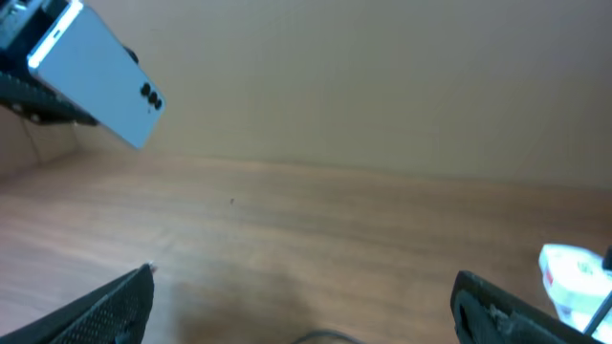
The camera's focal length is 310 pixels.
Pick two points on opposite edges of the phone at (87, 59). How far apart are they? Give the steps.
Actual size: about 14.1 cm
Opposite edges: (47, 31), (162, 112)
Size in the image = sqrt((162 - 47)^2 + (112 - 31)^2) = 141 px
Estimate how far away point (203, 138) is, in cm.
75.9
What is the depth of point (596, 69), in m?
0.451
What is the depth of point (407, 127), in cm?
58.2
